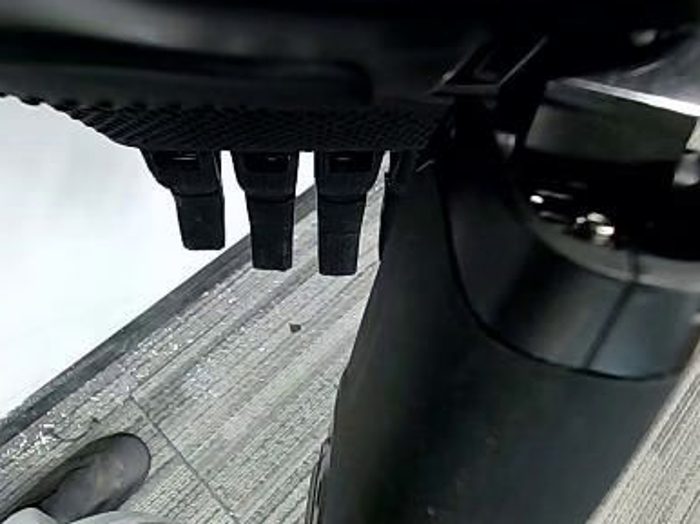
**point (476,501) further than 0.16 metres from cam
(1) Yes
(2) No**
2

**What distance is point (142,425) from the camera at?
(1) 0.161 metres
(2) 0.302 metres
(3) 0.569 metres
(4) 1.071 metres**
3

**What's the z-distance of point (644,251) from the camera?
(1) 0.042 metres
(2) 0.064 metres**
2

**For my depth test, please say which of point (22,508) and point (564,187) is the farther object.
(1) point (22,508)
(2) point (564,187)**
1

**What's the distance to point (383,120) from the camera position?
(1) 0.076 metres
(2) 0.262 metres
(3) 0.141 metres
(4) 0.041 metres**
1

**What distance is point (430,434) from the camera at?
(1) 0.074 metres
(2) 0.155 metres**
1

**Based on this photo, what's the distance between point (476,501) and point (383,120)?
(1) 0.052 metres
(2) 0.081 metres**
1

